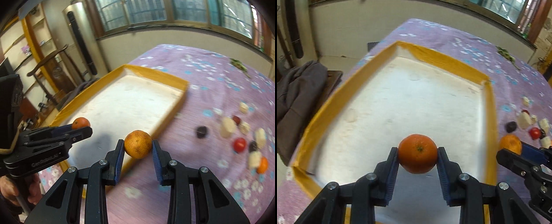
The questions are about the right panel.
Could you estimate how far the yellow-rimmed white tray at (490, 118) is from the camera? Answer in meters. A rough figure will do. The depth is 0.20 meters.
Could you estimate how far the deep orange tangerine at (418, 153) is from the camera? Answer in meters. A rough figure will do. The depth is 0.10 meters.
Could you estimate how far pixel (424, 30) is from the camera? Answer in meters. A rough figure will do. The depth is 0.47 meters.
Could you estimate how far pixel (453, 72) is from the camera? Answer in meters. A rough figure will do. The depth is 0.29 meters.
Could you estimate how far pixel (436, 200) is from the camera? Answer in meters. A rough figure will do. The depth is 0.14 meters.
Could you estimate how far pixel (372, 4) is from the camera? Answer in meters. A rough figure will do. The depth is 0.97 meters.
